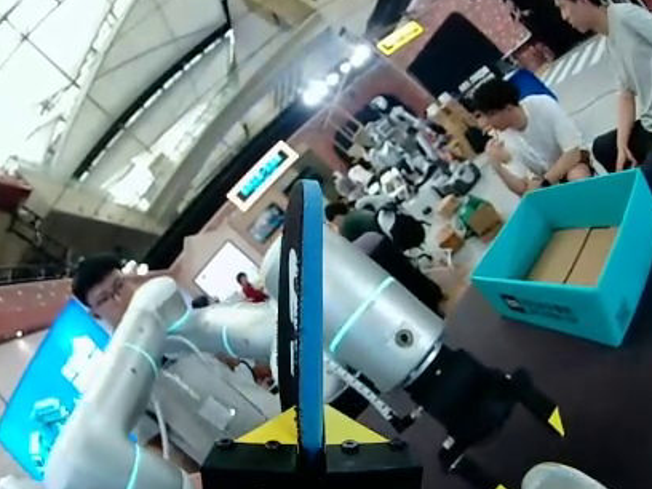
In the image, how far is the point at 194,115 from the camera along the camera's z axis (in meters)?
6.419

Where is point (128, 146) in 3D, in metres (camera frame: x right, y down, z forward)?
(-3.712, -1.990, 5.458)

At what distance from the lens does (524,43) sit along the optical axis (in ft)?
16.248

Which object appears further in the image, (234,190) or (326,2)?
(234,190)

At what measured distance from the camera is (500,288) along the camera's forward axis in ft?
2.039

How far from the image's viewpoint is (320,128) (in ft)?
22.361

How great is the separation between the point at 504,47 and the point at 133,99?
7068 millimetres

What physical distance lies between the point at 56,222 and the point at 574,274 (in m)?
6.676

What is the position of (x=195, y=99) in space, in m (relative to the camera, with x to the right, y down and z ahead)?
(-2.598, -3.029, 6.085)

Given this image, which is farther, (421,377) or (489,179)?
(489,179)

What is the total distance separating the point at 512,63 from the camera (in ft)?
16.872

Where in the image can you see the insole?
(302,291)

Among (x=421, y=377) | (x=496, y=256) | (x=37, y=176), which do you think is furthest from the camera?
(x=37, y=176)

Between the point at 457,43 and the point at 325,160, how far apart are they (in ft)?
12.168

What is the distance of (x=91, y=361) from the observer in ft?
3.725

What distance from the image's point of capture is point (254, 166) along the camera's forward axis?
23.521ft

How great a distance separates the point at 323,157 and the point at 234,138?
2109mm

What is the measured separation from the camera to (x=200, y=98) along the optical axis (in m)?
6.161
